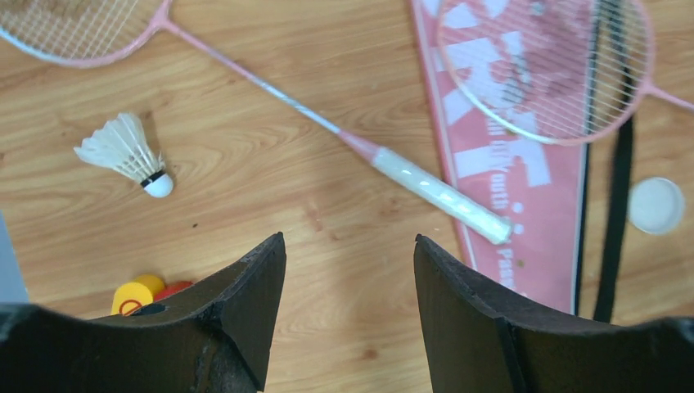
### Does the TCP fall short of the small round white lid near (x=656, y=198) after 30 cm along its heading?
No

### Do we move right or left to line up with the small round white lid near (x=656, y=198)?
right

